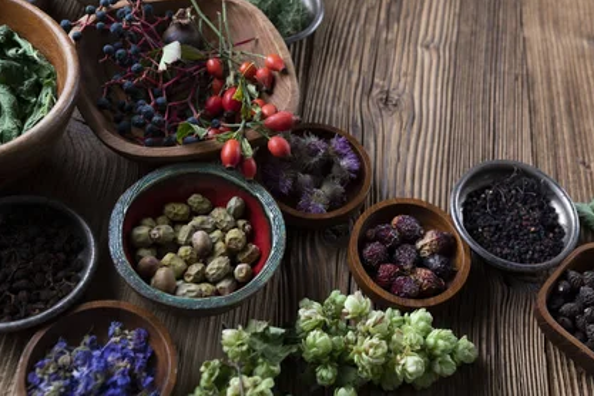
Prompt: Let's figure out how wide the bowl of black seeds at [514, 217] is. In cm, please. Round it.
Response: 10 centimeters

Prompt: width of the teal ceramic bowl at [218, 195] in cm? Round it.
Response: 12 centimeters

Prompt: Please check if the bowl of dried berries at [197, 238]'s width goes beyond 6.1 centimeters.
Response: yes

Prompt: Would the metal bowl at [551, 194] go between two walls 7 centimeters apart?
Response: no

Prompt: depth from camera for the wooden bowl at [240, 30]
In cm, please. Round it.
Response: 89 centimeters

